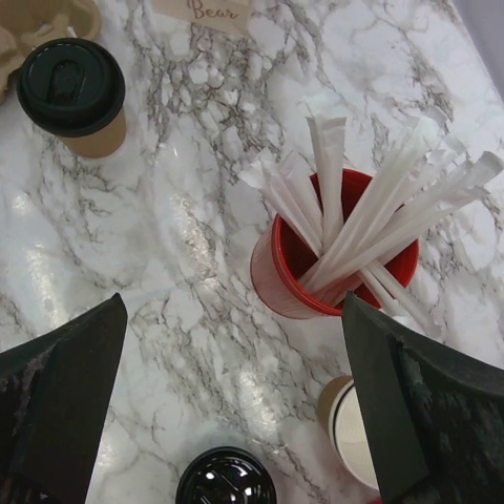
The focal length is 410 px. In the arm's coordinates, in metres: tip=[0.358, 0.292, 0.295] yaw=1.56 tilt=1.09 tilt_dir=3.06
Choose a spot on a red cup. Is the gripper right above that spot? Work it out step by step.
Red cup: pixel (280, 256)
Spot straight below the gripper: (207, 331)
Offset right in the picture: about 0.045 m
Offset up in the picture: about 0.046 m
Picture right, in the arm's axes = (cos(yaw), sin(yaw)) = (cos(1.56), sin(1.56)) = (0.011, 1.000)
Picture up, in the arm's axes = (-sin(yaw), cos(yaw)) = (-1.000, 0.011)
Move = offset right * picture right + offset up * picture up = 0.045 * (0.011, 1.000) + 0.046 * (-1.000, 0.011) = (-0.046, 0.046) m
Goal = tip + move = (0.358, 0.292) + (-0.046, 0.046) = (0.312, 0.338) m
Distance to move = sqrt((-0.046)^2 + 0.046^2) = 0.065 m
Lined up (within 0.02 m)? 0.065 >= 0.02, so no
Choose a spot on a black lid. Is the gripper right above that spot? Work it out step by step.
Black lid: pixel (70, 79)
Spot straight below the gripper: (207, 331)
Offset right in the picture: about -0.120 m
Offset up in the picture: about 0.205 m
Picture right, in the arm's axes = (cos(yaw), sin(yaw)) = (cos(1.56), sin(1.56)) = (0.011, 1.000)
Picture up, in the arm's axes = (-sin(yaw), cos(yaw)) = (-1.000, 0.011)
Move = offset right * picture right + offset up * picture up = -0.120 * (0.011, 1.000) + 0.205 * (-1.000, 0.011) = (-0.206, -0.118) m
Goal = tip + move = (0.358, 0.292) + (-0.206, -0.118) = (0.152, 0.174) m
Distance to move = sqrt((-0.206)^2 + (-0.118)^2) = 0.237 m
Lined up (within 0.02 m)? 0.237 >= 0.02, so no
